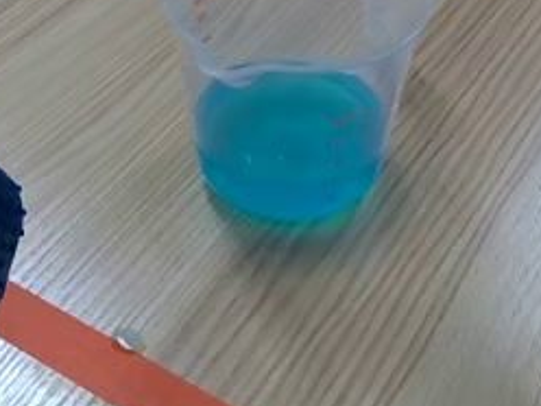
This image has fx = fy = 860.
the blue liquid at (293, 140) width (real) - 6.8 cm
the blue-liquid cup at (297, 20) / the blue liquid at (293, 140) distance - 7.3 cm
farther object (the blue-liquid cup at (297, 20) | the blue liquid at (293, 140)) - the blue-liquid cup
